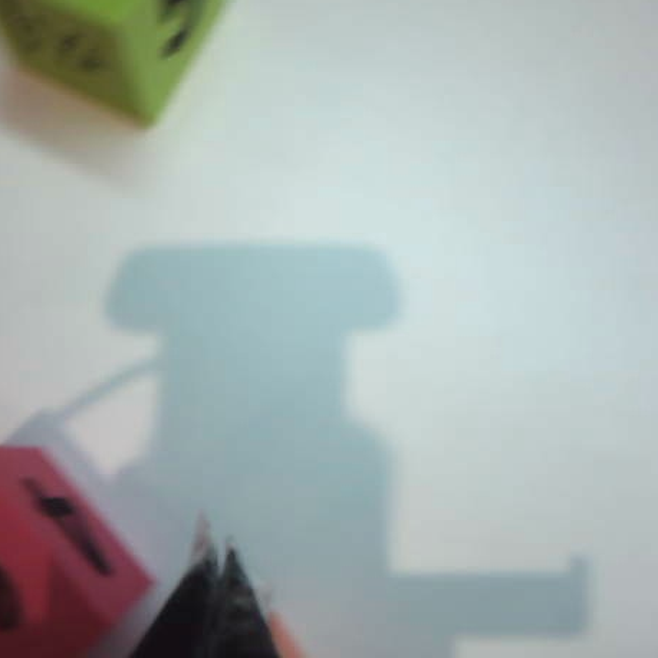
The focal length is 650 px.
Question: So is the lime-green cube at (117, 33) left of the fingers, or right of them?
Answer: Left, judging by the image.

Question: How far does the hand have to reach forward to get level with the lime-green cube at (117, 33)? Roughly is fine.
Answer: It's 0.11 meters.

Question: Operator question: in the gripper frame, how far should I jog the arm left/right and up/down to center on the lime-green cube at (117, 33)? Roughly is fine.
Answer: Move 0.03 meters left and 0.06 meters up.

